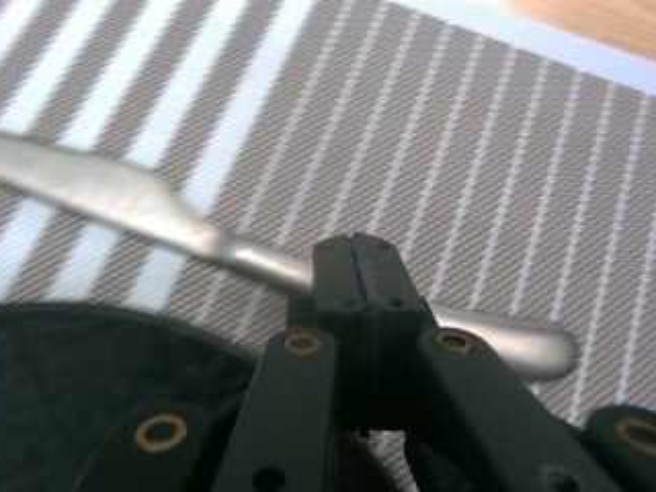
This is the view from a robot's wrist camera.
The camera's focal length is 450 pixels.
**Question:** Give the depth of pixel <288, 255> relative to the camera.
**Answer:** 138 mm

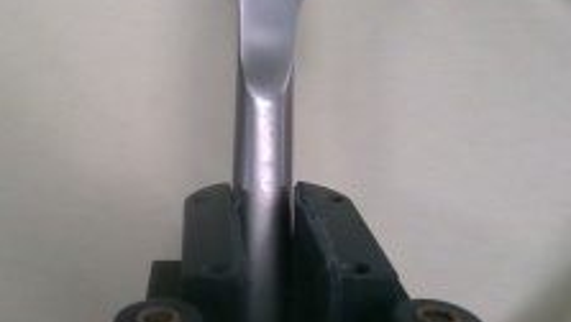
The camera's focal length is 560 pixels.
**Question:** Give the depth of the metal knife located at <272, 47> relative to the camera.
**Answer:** 116 mm

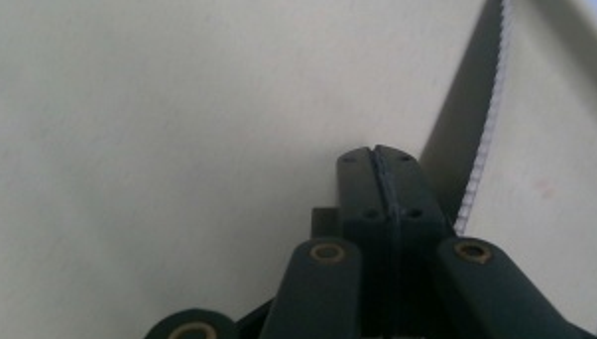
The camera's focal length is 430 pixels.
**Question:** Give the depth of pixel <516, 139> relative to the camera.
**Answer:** 106 mm

